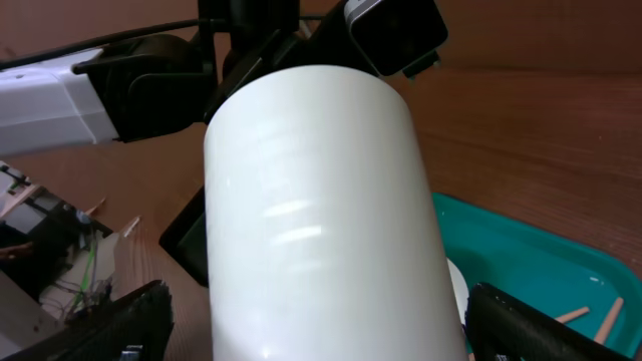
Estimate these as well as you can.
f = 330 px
Distance from the fingertips to the thin wooden stick near (612, 316): 12.3 inches.
The teal tray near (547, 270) lies ahead of the gripper tips, along the gripper axis, by 7.2 inches.
The lateral move that lines the hand up with the teal tray is 8.9 inches to the right.
